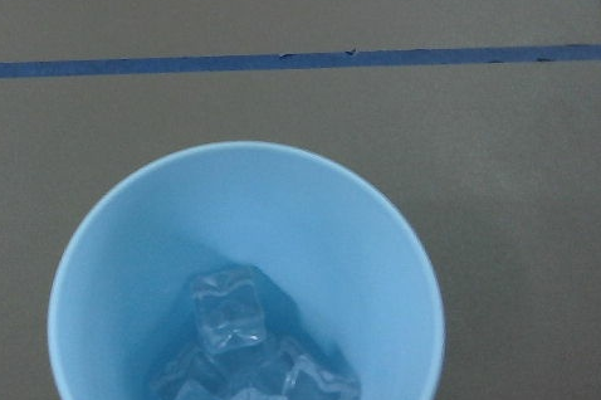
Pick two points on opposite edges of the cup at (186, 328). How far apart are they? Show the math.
Actual size ≈ 7.7 cm
Edges: (48, 328), (443, 328)
Apparent size = 443 − 48 = 395 px
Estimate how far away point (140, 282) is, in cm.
15.0
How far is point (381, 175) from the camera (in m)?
0.235
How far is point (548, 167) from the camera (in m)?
0.236
